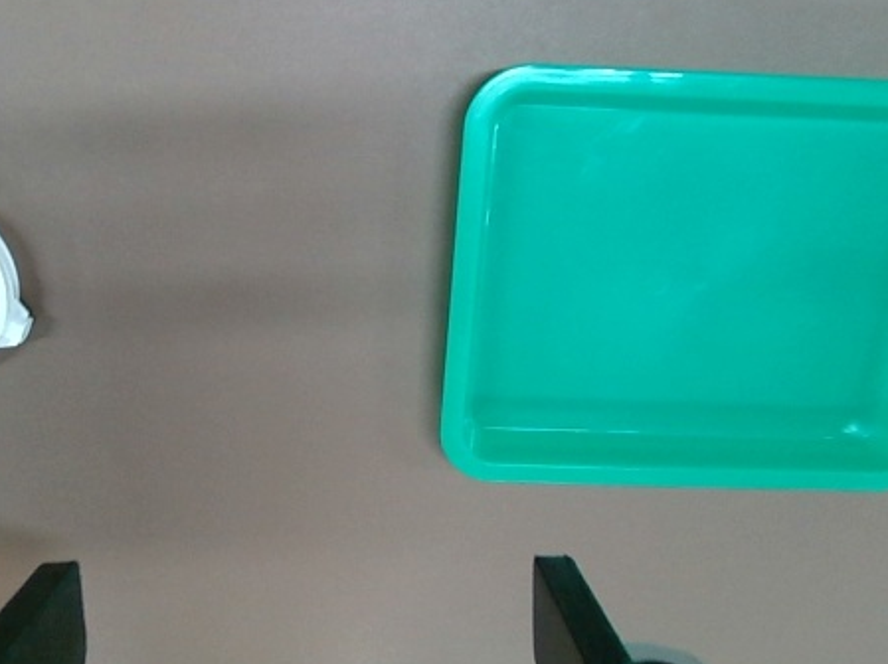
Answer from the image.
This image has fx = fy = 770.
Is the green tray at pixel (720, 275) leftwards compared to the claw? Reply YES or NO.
NO.

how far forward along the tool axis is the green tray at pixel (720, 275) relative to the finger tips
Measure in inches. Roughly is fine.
13 in.

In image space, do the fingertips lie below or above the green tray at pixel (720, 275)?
Below.

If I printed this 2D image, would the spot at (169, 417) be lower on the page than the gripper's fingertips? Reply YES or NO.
NO.

